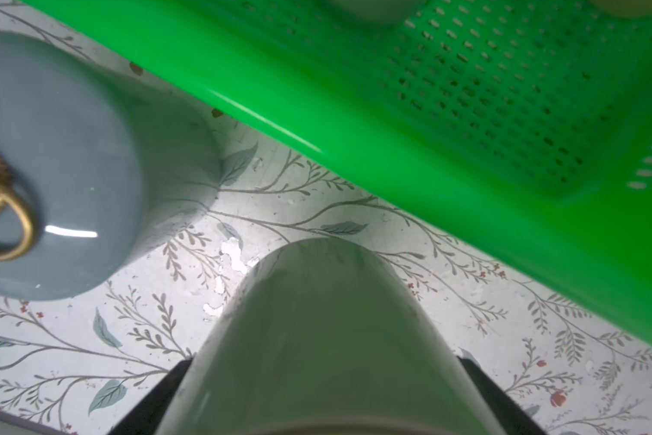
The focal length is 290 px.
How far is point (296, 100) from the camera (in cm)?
7.6
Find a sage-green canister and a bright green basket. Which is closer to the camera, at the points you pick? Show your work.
Sage-green canister: pixel (85, 156), depth ≈ 8.8 cm
Bright green basket: pixel (542, 122), depth ≈ 17.6 cm
Comparison: 8.8 < 17.6
Answer: sage-green canister
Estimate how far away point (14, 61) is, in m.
0.084
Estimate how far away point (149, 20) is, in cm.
7.3
